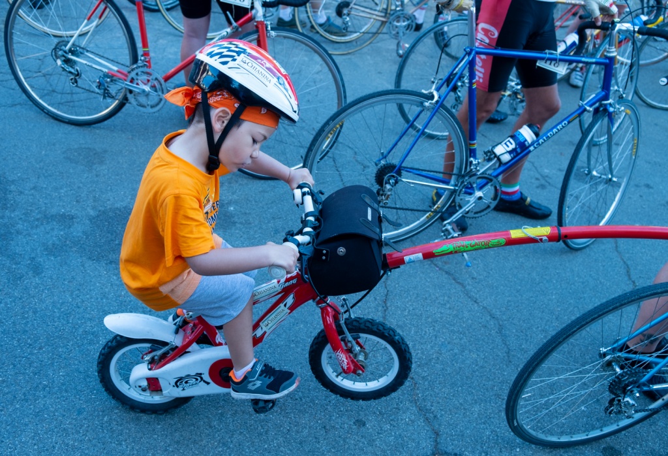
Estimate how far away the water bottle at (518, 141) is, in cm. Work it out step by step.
Endpoints: (496, 157), (538, 127)
Real span ≈ 31.4 cm
Span in pixels = √((538 − 496)² + (157 − 127)²) = 52 px
Focal length ≈ 520 px
Distance from the camera = focal length × real span ÷ span in pixels = 520 × 31.4 ÷ 52 = 314.0 cm
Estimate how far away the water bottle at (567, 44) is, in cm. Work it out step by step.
Endpoints: (557, 52), (578, 36)
Real span ≈ 16.3 cm
Span in pixels = √((578 − 557)² + (52 − 36)²) = 26 px
Distance from the camera = focal length × real span ÷ span in pixels = 520 × 16.3 ÷ 26 = 326.0 cm
